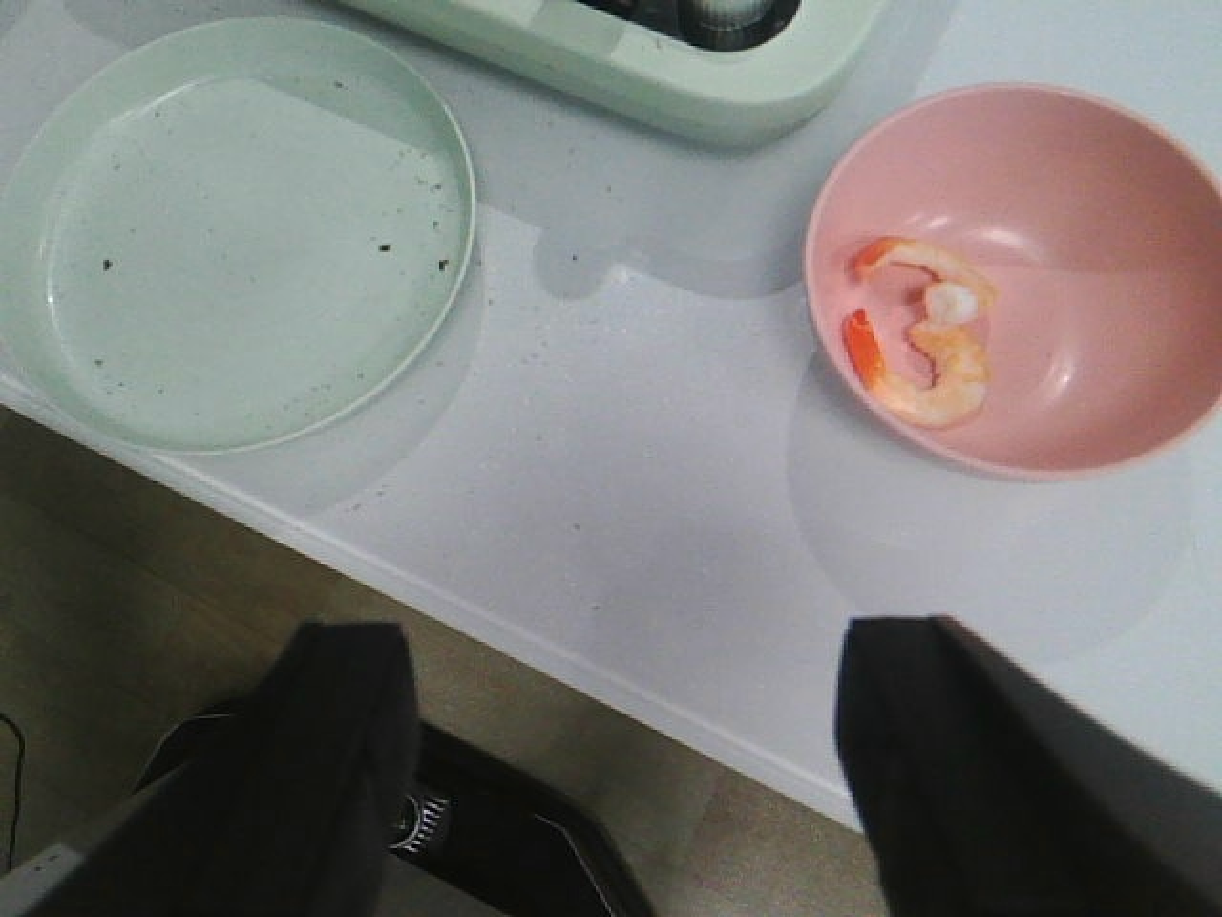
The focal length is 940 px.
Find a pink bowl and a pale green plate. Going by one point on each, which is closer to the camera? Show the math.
Pink bowl: pixel (1083, 211), depth ≈ 33.0 cm
Pale green plate: pixel (239, 220), depth ≈ 38.1 cm
Compare the depths: 33.0 < 38.1
Closer: pink bowl
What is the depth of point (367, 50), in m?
0.378
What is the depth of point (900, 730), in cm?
9.1
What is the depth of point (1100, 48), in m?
0.381
